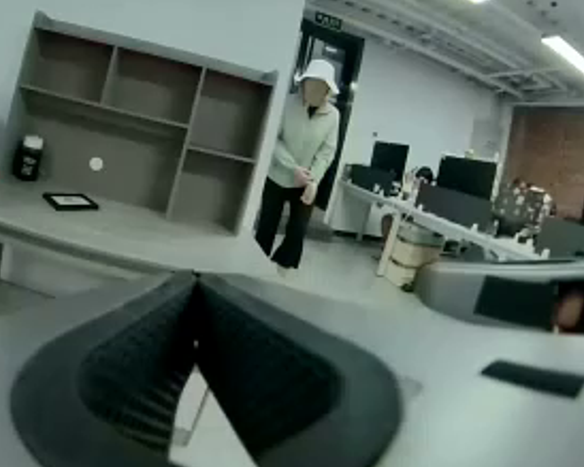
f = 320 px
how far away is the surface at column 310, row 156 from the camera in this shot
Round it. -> 8 ft.
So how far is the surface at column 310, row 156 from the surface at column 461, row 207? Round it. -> 5 ft.
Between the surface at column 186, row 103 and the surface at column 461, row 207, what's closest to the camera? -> The surface at column 186, row 103.
